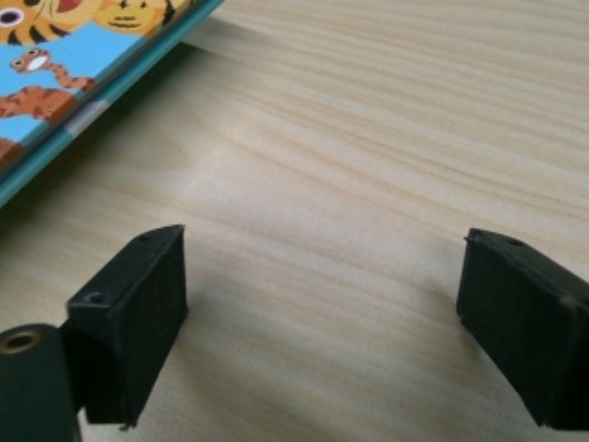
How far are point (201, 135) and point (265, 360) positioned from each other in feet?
0.245

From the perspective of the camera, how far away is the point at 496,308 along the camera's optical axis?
0.253 ft

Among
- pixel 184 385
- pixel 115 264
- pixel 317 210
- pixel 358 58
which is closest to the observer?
pixel 115 264

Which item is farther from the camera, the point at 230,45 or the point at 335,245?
the point at 230,45

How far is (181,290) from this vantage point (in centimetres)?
8.4

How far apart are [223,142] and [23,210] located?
6.3cm

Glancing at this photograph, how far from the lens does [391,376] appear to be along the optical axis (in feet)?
0.315

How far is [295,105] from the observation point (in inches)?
5.45

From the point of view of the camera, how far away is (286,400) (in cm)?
9.3

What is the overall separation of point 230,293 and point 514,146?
0.102 metres

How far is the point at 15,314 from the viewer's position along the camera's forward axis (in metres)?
0.100

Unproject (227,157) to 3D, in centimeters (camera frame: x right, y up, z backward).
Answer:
(-2.1, 2.0, -12.7)

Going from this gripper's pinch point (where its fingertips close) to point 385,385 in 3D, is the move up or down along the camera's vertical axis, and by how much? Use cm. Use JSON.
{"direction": "down", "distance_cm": 3.2}

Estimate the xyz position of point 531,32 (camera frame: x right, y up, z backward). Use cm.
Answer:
(9.4, 7.6, -16.2)

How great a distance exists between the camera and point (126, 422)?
62 millimetres

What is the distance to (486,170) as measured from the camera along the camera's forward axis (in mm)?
127

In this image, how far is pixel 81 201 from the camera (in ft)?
0.386

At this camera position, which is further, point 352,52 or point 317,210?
point 352,52

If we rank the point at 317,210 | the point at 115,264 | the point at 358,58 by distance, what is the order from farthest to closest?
the point at 358,58, the point at 317,210, the point at 115,264

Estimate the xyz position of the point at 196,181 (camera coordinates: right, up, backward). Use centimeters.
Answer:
(-3.0, 1.2, -12.2)

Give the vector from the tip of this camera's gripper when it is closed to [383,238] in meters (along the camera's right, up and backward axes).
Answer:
(0.020, 0.001, -0.002)

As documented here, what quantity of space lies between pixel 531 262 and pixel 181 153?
10.0 cm

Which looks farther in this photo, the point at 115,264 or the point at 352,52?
the point at 352,52

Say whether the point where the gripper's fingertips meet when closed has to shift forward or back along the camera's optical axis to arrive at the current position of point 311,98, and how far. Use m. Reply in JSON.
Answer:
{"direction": "forward", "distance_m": 0.028}

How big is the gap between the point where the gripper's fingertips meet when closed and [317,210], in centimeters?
1.1

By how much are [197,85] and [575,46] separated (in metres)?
0.146

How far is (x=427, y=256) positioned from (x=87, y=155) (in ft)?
0.357
